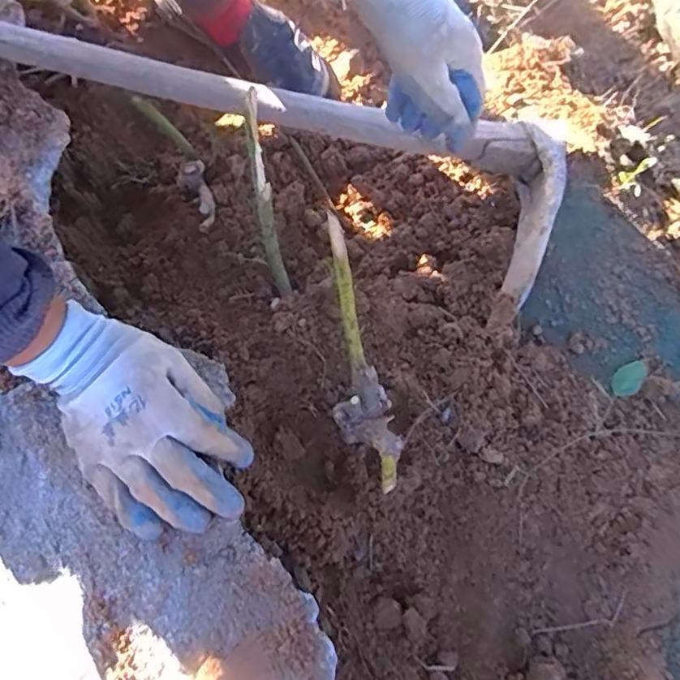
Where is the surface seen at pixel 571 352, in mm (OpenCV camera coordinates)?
(215, 12, 530)

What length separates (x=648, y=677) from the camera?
1.523ft

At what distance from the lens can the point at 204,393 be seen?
40.1 cm

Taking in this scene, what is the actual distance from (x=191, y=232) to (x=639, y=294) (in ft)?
1.424

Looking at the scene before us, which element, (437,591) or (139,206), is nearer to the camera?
(437,591)

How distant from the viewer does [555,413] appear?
51.0 cm

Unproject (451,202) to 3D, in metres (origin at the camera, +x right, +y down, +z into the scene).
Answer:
(0.109, -0.134, 0.559)

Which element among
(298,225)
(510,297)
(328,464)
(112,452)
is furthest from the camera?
(298,225)

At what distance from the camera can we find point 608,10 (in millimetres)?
1446

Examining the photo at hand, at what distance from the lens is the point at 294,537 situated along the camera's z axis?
48.5 cm

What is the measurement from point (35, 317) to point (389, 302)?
0.295 metres

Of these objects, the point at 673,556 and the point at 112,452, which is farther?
the point at 673,556

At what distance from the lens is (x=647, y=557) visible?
485 millimetres

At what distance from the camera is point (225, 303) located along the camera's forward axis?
0.533 meters

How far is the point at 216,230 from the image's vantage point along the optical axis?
549mm

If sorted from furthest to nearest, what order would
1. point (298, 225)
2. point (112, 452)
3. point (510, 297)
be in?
1. point (298, 225)
2. point (510, 297)
3. point (112, 452)

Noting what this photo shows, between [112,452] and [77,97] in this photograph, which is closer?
[112,452]

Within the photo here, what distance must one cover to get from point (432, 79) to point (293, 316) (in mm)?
219

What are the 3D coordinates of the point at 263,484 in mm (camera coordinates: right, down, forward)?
(-65, 122, 485)

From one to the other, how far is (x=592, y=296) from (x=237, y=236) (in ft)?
1.123

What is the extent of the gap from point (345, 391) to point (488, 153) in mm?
256

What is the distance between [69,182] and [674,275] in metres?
0.597

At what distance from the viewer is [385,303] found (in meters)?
0.527
